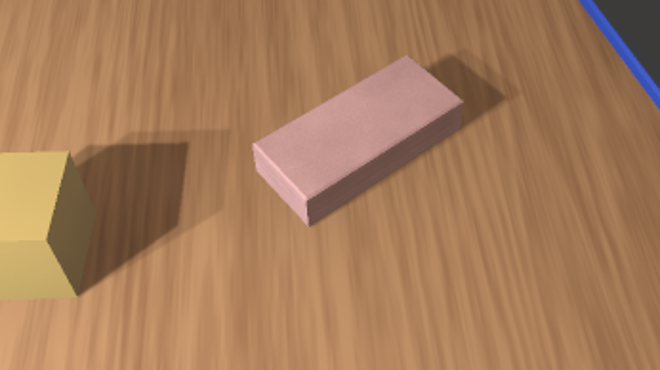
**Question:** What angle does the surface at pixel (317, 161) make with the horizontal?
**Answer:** 0°.

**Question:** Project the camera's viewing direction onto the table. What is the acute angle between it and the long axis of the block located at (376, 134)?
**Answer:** 55°.

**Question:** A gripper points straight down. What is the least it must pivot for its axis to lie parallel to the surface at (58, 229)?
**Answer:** 2°.

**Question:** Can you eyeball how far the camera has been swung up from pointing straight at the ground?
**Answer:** 37°.

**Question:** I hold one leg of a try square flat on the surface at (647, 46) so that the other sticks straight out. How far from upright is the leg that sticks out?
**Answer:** 0°.

